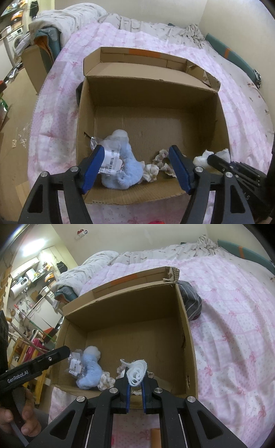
From the surface at column 123, row 32 to the crumpled cream lacy fabric at pixel column 161, row 161 it is 813 millimeters.
Of the surface at column 63, row 88 and the crumpled cream lacy fabric at pixel column 161, row 161, the one nearer the lens is the crumpled cream lacy fabric at pixel column 161, row 161.
Between the surface at column 151, row 28 and the surface at column 118, row 106, the nearer to the camera turns out to be the surface at column 118, row 106.
Relative to the surface at column 107, row 184, the surface at column 222, row 58 is further back by 713 millimeters.
The Euclidean distance from the surface at column 58, row 100 to the surface at column 151, row 28 measures 991 millimeters.
